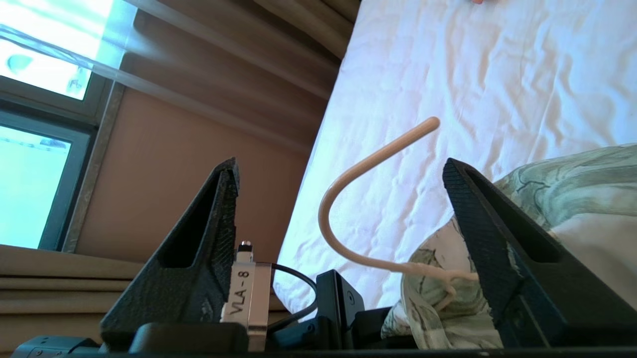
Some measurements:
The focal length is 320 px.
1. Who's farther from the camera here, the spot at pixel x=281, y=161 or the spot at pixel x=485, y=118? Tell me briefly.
The spot at pixel x=281, y=161 is deeper.
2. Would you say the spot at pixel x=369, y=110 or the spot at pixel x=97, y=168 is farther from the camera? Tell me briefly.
It's the spot at pixel x=97, y=168.
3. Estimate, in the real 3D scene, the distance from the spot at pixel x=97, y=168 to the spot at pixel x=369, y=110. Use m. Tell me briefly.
Close to 1.09 m.
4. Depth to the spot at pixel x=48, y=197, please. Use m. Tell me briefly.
The depth is 1.23 m.
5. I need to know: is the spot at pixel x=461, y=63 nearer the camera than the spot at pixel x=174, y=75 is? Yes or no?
Yes
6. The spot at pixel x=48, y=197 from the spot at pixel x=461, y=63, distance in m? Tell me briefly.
About 1.50 m apart.
